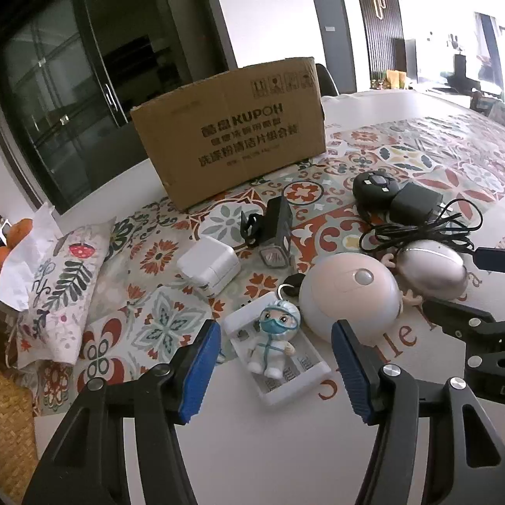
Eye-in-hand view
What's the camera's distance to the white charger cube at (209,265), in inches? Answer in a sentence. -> The range from the camera to the white charger cube at (209,265) is 7 in.
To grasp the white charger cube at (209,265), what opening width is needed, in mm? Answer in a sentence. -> For the white charger cube at (209,265), the width is 45 mm.
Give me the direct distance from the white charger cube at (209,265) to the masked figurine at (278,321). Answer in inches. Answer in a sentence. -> The white charger cube at (209,265) and the masked figurine at (278,321) sit about 3 in from each other.
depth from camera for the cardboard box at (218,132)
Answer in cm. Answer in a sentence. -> Relative to the camera, the cardboard box at (218,132) sits at a depth of 24 cm.
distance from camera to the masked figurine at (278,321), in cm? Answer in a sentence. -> From the viewpoint of this photo, the masked figurine at (278,321) is 14 cm away.
